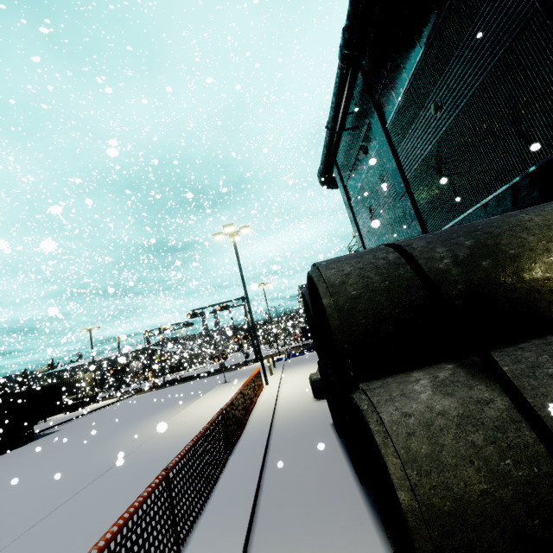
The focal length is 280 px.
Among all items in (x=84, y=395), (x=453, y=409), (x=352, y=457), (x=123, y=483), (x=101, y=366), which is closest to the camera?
(x=453, y=409)

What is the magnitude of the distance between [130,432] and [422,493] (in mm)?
16166

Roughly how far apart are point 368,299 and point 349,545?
3.10m

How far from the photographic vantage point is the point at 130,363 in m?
68.7

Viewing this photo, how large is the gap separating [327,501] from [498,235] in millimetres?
4782

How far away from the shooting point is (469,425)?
240 cm

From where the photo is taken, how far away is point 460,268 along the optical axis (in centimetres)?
354

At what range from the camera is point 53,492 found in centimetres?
850

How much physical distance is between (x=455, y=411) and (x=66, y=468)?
1410 cm

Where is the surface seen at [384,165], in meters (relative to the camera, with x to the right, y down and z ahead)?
(5.68, -5.82, 14.49)

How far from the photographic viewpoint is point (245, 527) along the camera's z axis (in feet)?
13.4

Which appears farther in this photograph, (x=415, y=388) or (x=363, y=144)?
(x=363, y=144)

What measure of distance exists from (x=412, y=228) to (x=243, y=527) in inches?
501

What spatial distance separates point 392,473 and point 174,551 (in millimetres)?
3508

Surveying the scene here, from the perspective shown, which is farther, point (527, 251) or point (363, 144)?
point (363, 144)

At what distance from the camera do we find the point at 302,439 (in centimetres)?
726

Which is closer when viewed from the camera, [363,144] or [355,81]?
[355,81]

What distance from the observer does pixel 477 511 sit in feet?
6.83

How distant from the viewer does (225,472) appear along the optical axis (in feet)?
20.1

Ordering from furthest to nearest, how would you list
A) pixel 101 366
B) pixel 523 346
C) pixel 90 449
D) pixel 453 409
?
1. pixel 101 366
2. pixel 90 449
3. pixel 523 346
4. pixel 453 409

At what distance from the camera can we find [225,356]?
903 inches

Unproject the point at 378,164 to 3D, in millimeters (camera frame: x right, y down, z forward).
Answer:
(5591, -6162, 15227)

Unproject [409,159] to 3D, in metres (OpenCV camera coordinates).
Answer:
(5.86, -5.14, 12.14)
